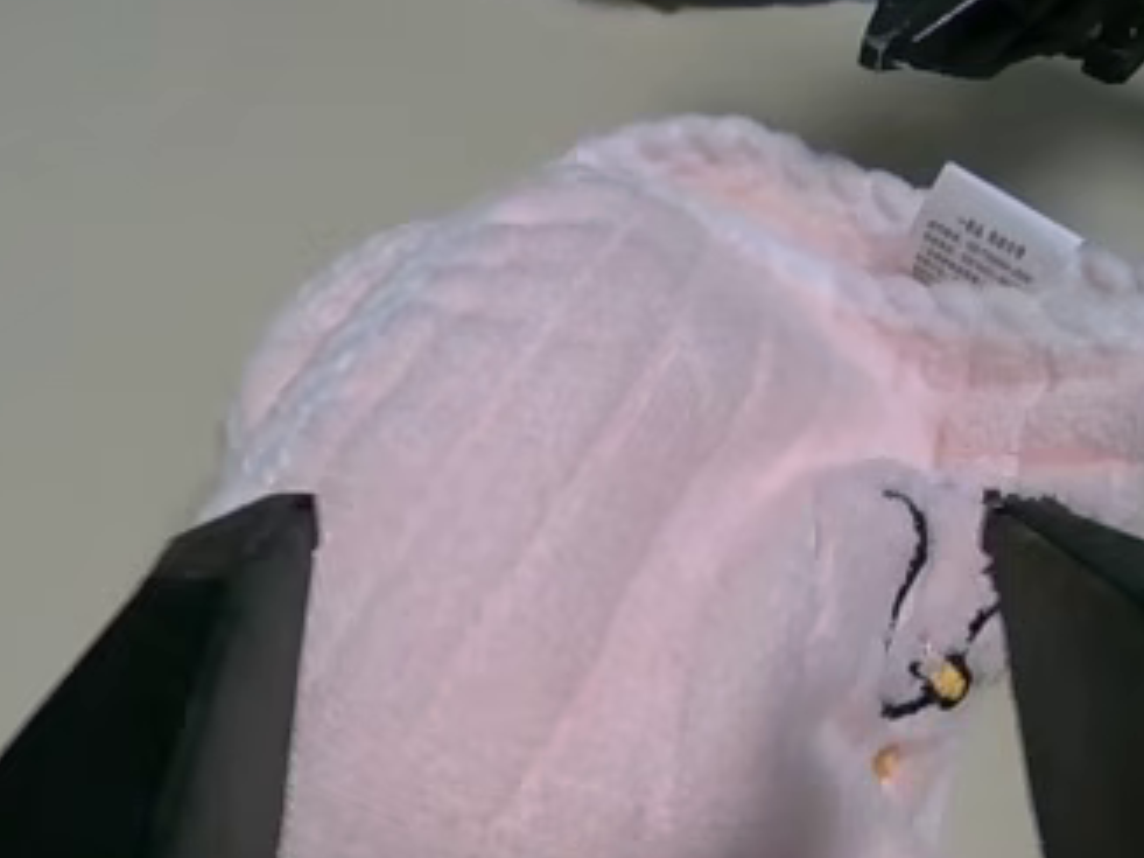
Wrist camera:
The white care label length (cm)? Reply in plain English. It comes to about 2.3 centimetres.
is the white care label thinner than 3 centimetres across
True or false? True
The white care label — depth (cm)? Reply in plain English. 22.3 centimetres or so.
